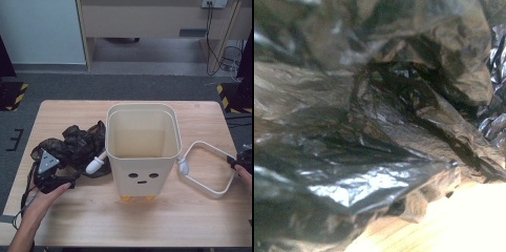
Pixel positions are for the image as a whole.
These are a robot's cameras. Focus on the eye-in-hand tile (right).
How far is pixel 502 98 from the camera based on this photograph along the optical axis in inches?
4.45

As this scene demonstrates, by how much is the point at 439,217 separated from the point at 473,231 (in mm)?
25

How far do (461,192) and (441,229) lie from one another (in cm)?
3.3

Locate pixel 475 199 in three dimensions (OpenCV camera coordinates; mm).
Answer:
(73, 56, 168)

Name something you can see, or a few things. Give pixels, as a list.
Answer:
- bag [393,105]

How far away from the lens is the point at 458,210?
0.164 meters

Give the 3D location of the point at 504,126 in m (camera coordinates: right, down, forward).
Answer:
(0.057, 0.000, 0.099)

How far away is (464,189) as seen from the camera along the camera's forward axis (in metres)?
0.174

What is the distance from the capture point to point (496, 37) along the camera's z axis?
4.93 inches

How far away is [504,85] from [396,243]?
122mm

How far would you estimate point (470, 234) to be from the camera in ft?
0.499

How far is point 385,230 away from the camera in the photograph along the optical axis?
6.26 inches

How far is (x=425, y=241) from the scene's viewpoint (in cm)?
15.3

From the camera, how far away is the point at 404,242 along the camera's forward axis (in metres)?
0.153
